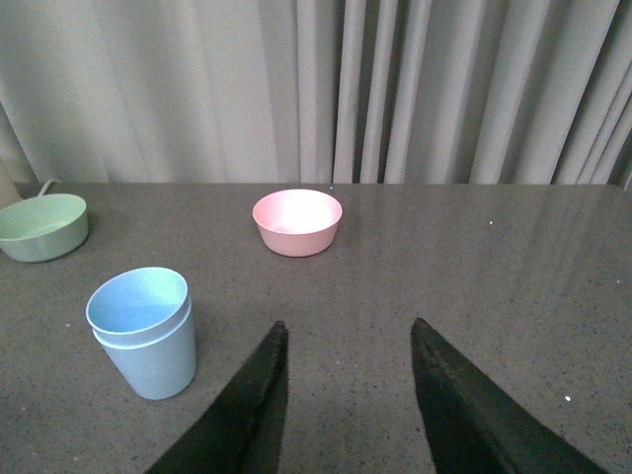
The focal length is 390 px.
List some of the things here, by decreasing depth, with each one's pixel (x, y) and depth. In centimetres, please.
- white curtain: [291, 91]; 62.2 cm
- pink bowl: [290, 222]; 59.1 cm
- light green bowl: [40, 228]; 58.4 cm
- light blue cup: [141, 318]; 35.5 cm

